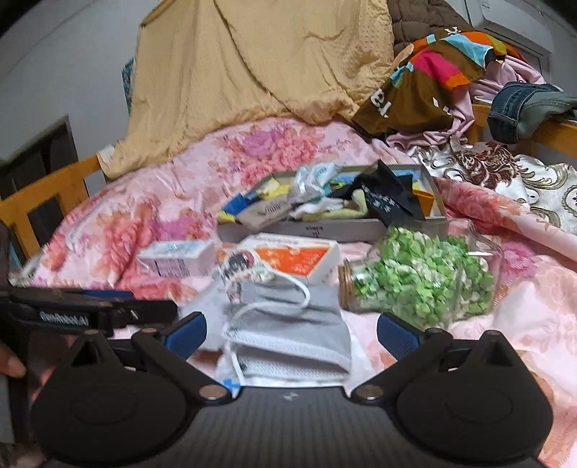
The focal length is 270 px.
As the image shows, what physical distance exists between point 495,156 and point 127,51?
1.676 m

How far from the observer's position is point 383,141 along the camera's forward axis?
721mm

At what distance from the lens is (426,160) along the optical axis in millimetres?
537

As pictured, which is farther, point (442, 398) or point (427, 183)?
point (427, 183)

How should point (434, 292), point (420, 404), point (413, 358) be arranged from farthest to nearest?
1. point (434, 292)
2. point (413, 358)
3. point (420, 404)

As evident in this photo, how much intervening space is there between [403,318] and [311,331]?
0.334 feet

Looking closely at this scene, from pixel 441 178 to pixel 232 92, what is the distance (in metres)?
0.798

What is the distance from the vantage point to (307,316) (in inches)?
7.14

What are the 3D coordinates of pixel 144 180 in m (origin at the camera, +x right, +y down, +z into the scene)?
(-0.349, -0.167, 0.549)

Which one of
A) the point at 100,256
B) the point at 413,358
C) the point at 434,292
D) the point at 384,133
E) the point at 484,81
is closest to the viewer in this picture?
the point at 413,358

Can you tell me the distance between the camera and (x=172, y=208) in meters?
0.544

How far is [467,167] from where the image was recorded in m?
0.390

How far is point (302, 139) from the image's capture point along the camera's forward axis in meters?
0.772

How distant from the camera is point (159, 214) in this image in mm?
508

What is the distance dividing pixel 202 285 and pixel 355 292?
0.177 m

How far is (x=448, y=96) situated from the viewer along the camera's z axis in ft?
1.637

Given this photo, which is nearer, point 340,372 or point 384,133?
point 340,372

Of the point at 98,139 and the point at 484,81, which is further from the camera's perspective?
the point at 98,139

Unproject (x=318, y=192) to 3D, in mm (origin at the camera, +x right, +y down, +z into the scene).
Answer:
(36, -79, 352)

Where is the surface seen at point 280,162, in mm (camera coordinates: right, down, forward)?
(-31, -247, 727)

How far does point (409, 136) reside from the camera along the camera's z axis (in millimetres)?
601

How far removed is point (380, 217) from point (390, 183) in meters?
0.052

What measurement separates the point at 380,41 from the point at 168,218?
847 millimetres
